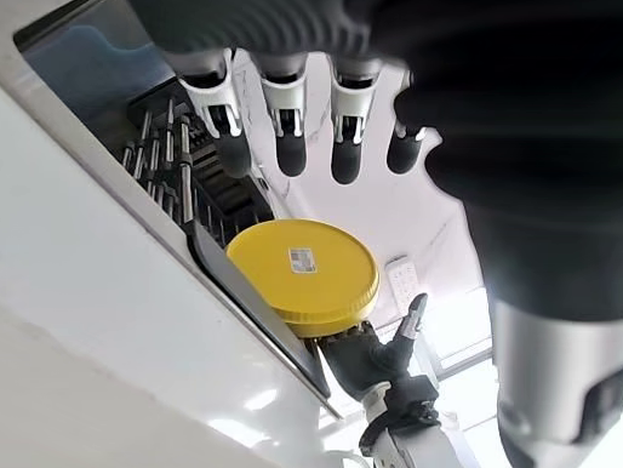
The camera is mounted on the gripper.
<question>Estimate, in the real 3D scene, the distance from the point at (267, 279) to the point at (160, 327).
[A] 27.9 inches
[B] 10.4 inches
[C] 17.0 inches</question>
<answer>[B]</answer>
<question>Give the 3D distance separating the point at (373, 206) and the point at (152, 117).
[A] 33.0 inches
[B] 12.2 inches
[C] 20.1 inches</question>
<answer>[C]</answer>
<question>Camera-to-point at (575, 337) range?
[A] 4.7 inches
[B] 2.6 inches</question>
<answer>[B]</answer>
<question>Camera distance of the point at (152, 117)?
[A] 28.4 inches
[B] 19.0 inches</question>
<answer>[B]</answer>
